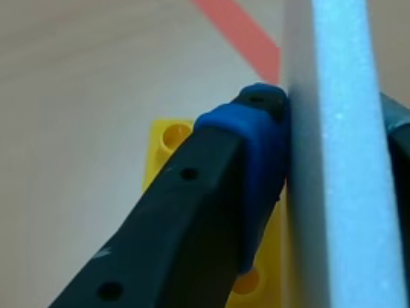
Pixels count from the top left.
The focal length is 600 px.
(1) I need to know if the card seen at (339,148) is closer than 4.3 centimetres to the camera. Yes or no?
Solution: no
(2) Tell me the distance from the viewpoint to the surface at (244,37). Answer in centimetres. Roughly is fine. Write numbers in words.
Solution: twenty-nine centimetres
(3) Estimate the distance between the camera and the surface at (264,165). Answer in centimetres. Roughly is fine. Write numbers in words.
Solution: eleven centimetres
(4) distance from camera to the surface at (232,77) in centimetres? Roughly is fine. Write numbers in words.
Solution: twenty-seven centimetres
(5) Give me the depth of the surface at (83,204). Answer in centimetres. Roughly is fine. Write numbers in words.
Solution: twenty-three centimetres
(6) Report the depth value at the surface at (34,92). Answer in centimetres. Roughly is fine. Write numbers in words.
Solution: twenty-six centimetres
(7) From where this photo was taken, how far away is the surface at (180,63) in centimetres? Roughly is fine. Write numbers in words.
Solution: twenty-eight centimetres
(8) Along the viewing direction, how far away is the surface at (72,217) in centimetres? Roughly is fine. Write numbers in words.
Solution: twenty-three centimetres
